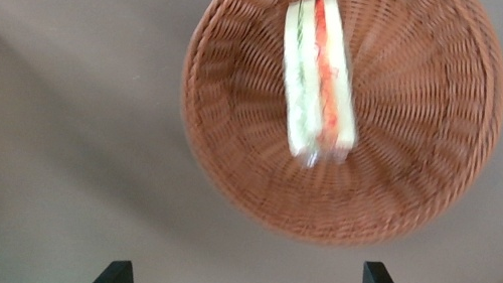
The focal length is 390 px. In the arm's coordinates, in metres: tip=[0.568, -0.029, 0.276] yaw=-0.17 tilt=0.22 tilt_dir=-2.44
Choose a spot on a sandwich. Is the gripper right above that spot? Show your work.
Sandwich: pixel (318, 77)
Going straight down, the gripper lands at: (291, 143)
Offset right in the image ≈ 0.019 m
Offset up in the image ≈ 0.050 m
Image right, in the arm's axes = (cos(yaw), sin(yaw)) = (cos(-0.17), sin(-0.17)) = (0.986, -0.169)
Image up, in the arm's axes = (-sin(yaw), cos(yaw)) = (0.169, 0.986)
Move = offset right × image right + offset up × image up = 0.019 × (0.986, -0.169) + 0.050 × (0.169, 0.986) = (0.027, 0.046) m
Target = tip + move = (0.568, -0.029) + (0.027, 0.046) = (0.595, 0.017) m
Length of the move = √(0.027² + 0.046²) = 0.053 m
Lined up (within 0.02 m)? 0.053 ≥ 0.02, so no
